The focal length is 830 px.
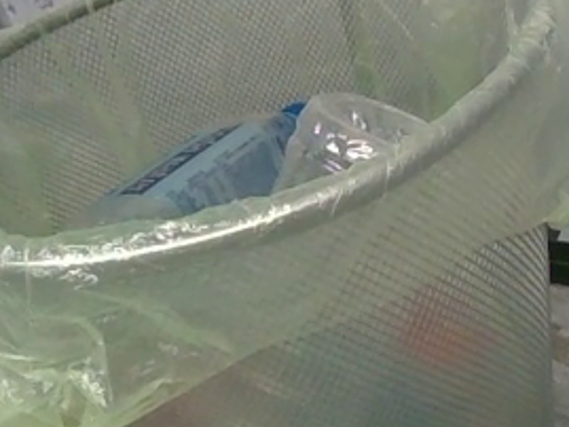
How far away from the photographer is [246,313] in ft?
0.767

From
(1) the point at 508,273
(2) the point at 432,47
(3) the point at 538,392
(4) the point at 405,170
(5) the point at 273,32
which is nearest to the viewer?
(4) the point at 405,170

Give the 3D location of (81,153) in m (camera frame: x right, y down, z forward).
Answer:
(-0.101, -0.031, 0.420)

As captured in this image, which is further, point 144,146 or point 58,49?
point 144,146

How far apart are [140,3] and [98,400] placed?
0.240 meters

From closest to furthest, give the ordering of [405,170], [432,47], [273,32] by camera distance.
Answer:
[405,170] < [432,47] < [273,32]

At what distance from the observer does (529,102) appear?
0.246 meters

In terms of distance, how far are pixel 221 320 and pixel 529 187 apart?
11.0cm

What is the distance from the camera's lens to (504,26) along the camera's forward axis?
1.047 ft

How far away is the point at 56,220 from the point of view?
41.1cm

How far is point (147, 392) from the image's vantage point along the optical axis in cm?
25.1

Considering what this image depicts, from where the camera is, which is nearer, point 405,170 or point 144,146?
point 405,170

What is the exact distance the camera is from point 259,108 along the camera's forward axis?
463 millimetres

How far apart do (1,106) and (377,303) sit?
22.0 centimetres

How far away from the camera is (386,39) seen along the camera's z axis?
419 mm

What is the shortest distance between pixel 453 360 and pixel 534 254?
0.053 meters

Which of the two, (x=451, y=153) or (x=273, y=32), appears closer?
(x=451, y=153)

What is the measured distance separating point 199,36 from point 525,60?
0.234 metres

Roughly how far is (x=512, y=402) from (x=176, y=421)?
0.451 ft

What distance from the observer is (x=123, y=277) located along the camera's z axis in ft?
0.725

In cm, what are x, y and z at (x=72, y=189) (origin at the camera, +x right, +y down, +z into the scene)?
(-10.4, -1.3, 41.9)

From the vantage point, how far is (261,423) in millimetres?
269

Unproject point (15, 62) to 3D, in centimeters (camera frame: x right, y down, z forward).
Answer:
(-12.6, -7.2, 39.5)
